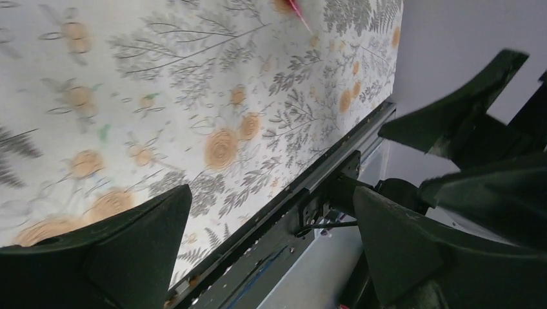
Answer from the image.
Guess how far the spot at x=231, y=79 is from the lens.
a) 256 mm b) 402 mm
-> a
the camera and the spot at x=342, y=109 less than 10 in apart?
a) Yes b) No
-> b
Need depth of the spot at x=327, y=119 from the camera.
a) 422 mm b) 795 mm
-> a
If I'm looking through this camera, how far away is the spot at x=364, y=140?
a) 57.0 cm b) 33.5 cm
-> a
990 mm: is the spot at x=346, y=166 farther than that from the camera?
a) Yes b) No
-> b
